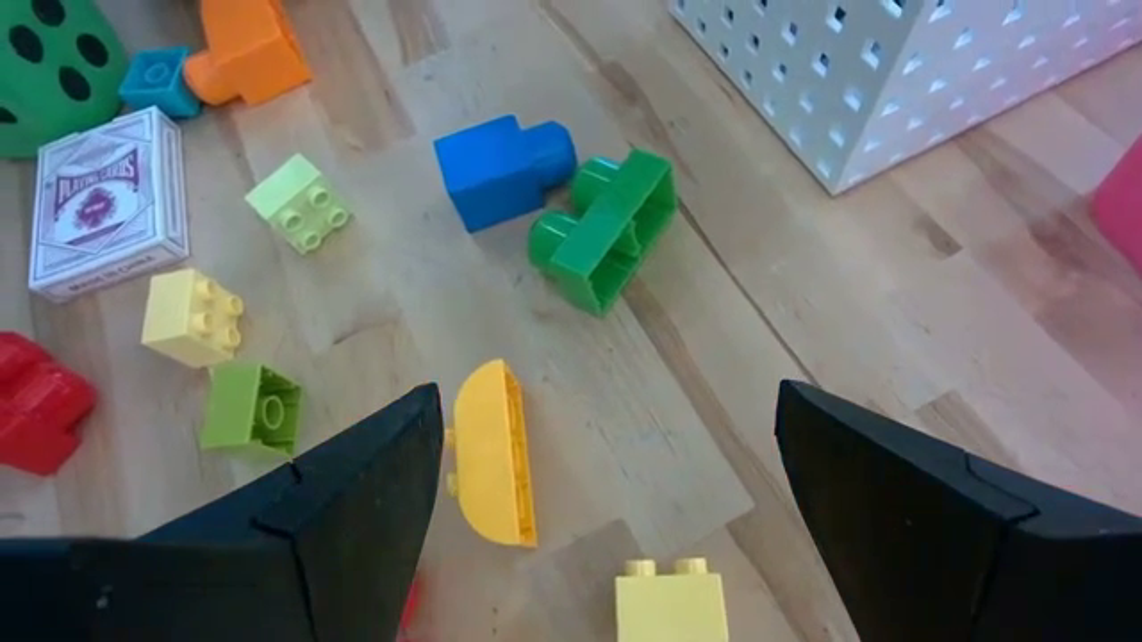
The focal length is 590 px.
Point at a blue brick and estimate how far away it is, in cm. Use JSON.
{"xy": [502, 170], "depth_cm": 24.7}
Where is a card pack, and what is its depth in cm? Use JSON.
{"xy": [106, 200], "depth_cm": 28.6}
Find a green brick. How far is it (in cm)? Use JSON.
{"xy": [607, 229], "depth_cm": 22.7}
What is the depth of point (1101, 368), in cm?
21.3
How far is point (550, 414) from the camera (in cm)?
23.3
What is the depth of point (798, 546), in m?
0.20
